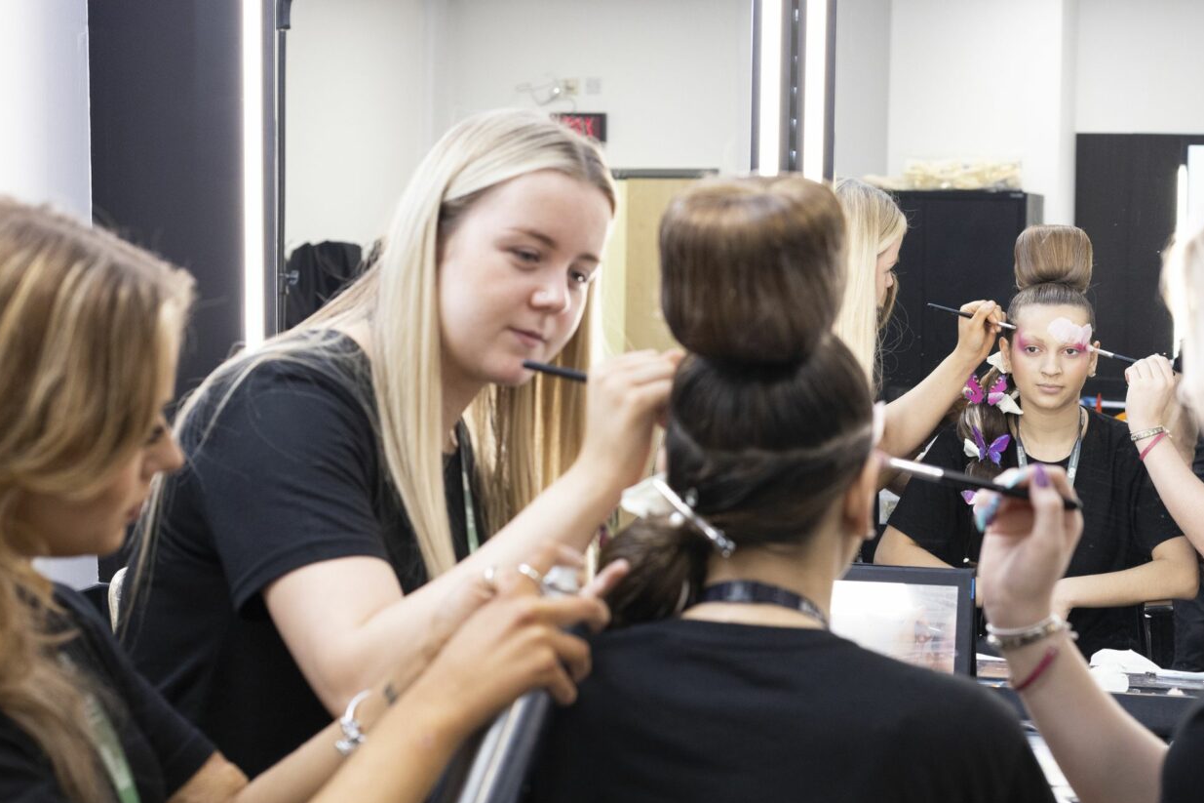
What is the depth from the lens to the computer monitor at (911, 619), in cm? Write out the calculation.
Edges: (830, 619), (974, 619)
True size across the view ~ 19.3 cm
Size in the image = 974 - 830 = 144 px
Focal length ~ 1520 px
Distance = focal length * true size / size in the image = 1520 * 19.3 / 144 = 203.7 cm
